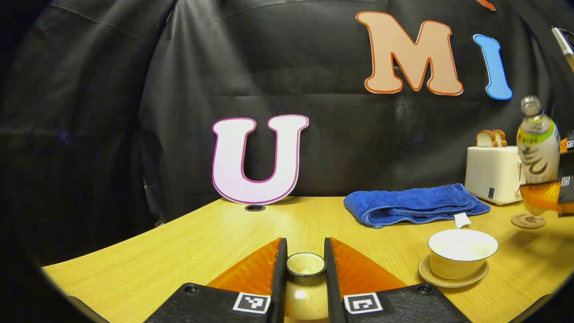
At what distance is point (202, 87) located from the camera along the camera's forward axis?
0.631 metres

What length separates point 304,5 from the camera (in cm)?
52.3

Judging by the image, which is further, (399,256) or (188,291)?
(399,256)

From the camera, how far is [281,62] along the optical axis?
592 millimetres

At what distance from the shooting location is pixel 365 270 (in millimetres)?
101

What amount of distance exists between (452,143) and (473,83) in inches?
10.50

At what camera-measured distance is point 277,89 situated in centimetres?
61.8

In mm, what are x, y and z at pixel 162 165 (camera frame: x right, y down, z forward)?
(-432, 22, 642)

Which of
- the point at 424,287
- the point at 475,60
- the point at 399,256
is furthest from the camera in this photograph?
the point at 475,60

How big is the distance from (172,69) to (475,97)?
107.0cm

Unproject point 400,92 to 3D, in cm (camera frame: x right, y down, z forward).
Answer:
(33.1, -22.8, 52.6)

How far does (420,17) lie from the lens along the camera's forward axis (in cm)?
44.9

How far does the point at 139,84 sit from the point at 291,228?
73.0 cm

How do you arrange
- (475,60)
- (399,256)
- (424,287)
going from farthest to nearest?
(475,60) > (399,256) > (424,287)

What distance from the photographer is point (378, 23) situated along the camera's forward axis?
0.464 meters

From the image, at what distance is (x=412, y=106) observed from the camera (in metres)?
0.536

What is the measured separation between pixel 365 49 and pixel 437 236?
59.3 centimetres

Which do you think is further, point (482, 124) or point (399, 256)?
point (482, 124)

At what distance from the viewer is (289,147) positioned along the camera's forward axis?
624 mm

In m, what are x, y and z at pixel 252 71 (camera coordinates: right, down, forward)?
(-0.118, -0.327, 0.619)

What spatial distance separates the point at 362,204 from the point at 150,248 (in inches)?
17.01

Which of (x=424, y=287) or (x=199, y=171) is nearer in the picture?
(x=424, y=287)

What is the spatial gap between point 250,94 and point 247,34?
0.808 ft
